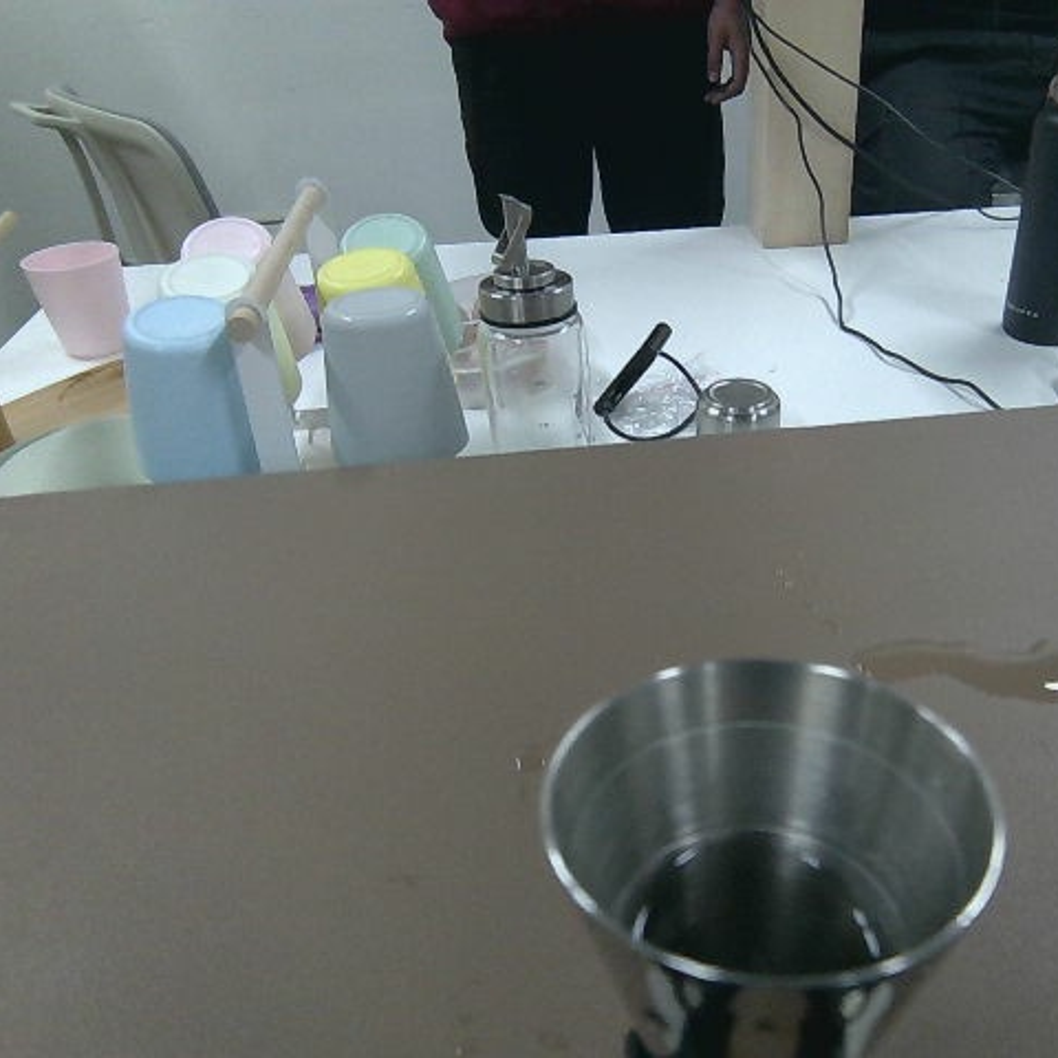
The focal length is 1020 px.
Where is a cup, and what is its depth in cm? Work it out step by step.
Position in the image: (76, 276)
Endpoints: (66, 243), (89, 357)
Apparent span = √((89 - 66)² + (357 - 243)²) = 116 px
True span ≈ 10.0 cm
Depth = focal length × true span / apparent span = 1020 × 10.0 / 116 = 87.9 cm
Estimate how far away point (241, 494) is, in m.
0.488
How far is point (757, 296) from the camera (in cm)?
98.3
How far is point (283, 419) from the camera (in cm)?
52.5
